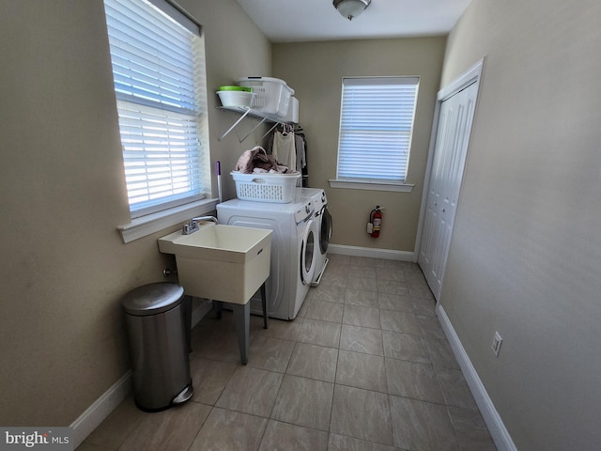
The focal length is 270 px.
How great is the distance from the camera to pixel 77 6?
109 centimetres

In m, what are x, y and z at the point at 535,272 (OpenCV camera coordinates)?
(1.02, 0.21, 1.17)

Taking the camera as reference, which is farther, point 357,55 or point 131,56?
point 357,55

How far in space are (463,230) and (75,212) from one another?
2331 millimetres

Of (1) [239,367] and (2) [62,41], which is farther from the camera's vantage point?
(1) [239,367]

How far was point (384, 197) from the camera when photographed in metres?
3.42

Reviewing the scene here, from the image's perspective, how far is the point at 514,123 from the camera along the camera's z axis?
143cm

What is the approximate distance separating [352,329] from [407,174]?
2.06m

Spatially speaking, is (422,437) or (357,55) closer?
(422,437)

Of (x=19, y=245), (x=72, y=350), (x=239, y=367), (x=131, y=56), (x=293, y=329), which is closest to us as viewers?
(x=19, y=245)

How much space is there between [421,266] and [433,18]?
2.56m

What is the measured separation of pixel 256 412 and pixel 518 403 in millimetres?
1246

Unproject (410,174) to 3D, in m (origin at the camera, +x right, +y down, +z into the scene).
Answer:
(1.35, -0.63, 3.28)

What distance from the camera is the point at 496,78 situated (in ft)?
5.45

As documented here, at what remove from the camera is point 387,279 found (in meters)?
3.01

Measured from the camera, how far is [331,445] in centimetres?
128

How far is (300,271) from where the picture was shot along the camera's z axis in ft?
7.01

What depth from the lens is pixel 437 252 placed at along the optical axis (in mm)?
2662

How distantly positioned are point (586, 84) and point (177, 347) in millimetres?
2097

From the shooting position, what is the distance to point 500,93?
1.60 meters

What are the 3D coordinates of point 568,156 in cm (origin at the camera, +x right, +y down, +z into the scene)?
(105, -27, 105)

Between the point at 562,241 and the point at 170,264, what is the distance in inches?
79.3

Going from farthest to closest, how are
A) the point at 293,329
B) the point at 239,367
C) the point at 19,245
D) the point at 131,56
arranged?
the point at 293,329 → the point at 239,367 → the point at 131,56 → the point at 19,245
